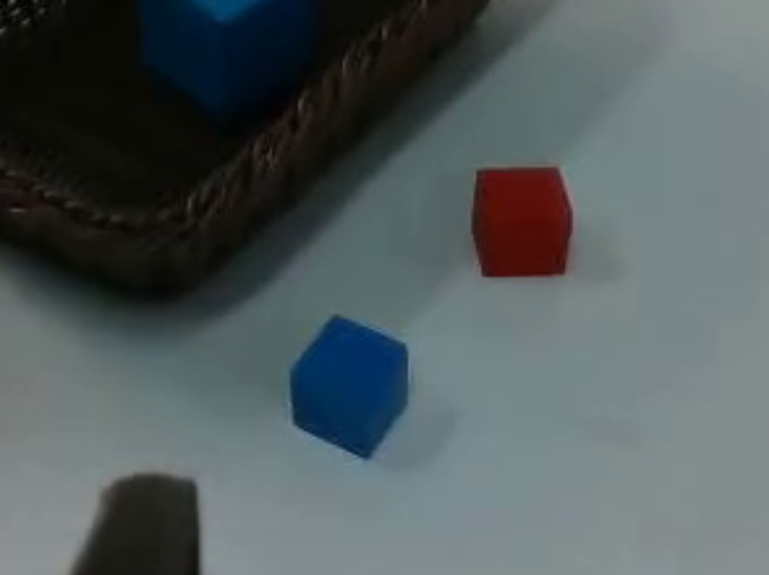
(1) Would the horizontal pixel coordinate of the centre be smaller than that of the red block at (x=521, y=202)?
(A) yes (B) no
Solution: A
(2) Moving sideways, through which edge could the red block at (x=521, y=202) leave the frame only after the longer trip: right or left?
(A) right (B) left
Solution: B
